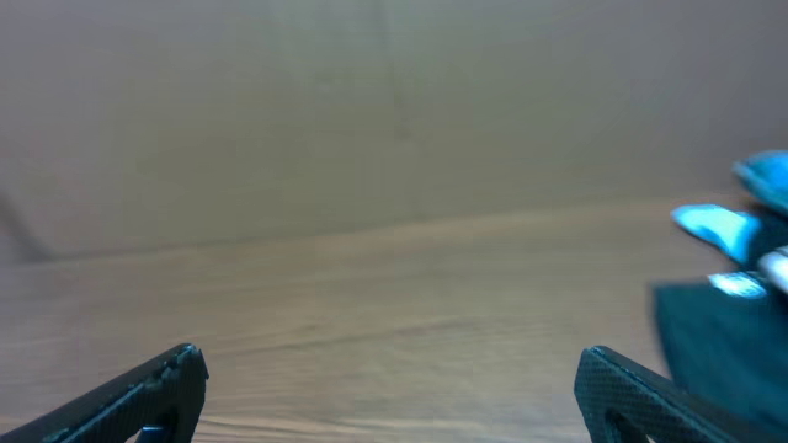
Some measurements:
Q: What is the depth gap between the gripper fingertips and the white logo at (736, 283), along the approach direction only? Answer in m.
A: approx. 0.217 metres
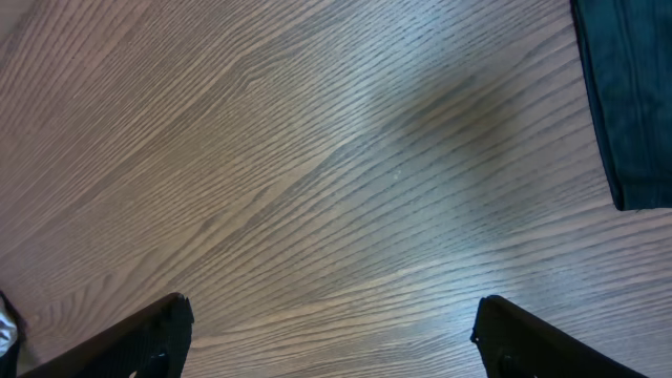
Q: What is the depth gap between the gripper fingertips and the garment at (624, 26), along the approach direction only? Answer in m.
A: approx. 0.147 metres
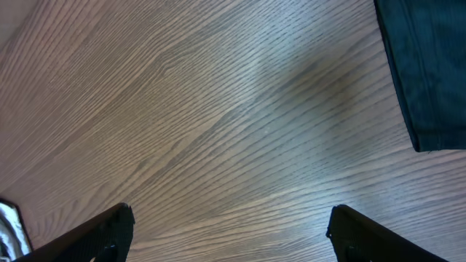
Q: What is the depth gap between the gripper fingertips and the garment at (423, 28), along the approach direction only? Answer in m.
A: approx. 0.148 metres
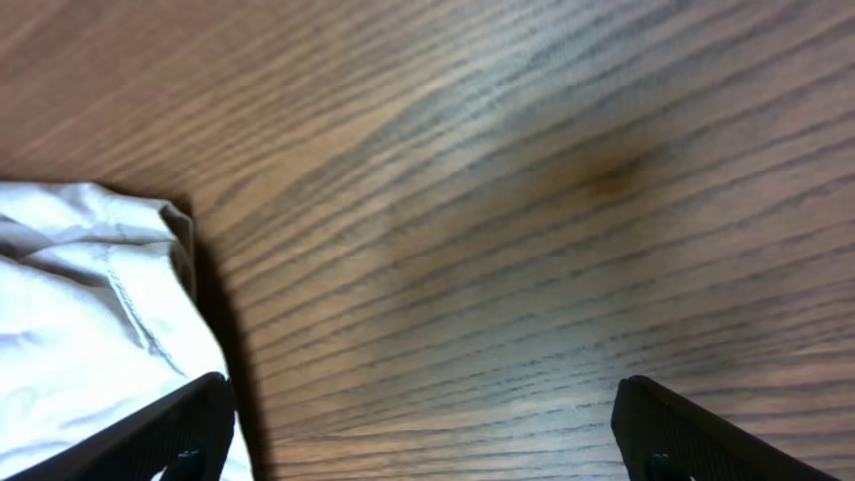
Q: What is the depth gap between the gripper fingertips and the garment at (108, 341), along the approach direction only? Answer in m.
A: approx. 0.095 metres
